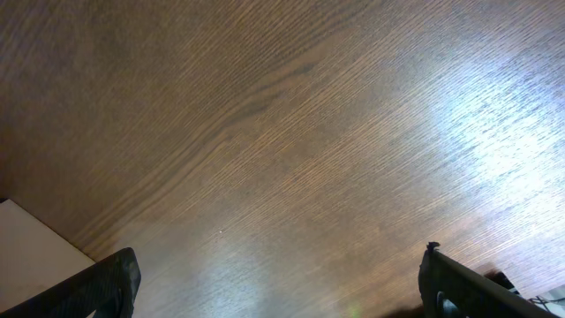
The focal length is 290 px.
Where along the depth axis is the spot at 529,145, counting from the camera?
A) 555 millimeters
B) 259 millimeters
B) 259 millimeters

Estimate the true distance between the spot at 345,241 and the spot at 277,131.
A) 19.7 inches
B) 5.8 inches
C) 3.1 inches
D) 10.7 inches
B) 5.8 inches

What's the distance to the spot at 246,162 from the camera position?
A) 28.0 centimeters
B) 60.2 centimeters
A) 28.0 centimeters

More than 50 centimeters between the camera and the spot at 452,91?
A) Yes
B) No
B) No

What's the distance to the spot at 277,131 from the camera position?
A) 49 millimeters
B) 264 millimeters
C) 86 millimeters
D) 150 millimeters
B) 264 millimeters

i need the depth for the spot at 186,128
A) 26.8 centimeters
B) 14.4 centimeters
A) 26.8 centimeters

